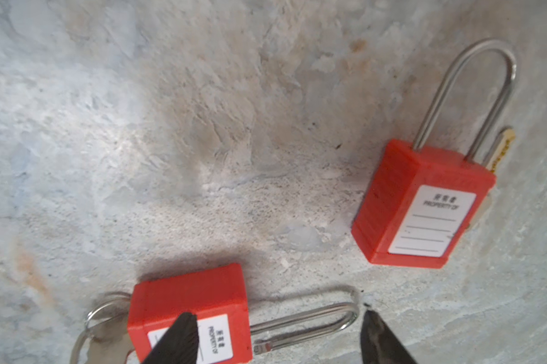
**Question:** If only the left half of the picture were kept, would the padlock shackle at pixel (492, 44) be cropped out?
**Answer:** yes

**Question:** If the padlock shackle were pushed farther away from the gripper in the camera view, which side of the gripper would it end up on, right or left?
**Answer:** right

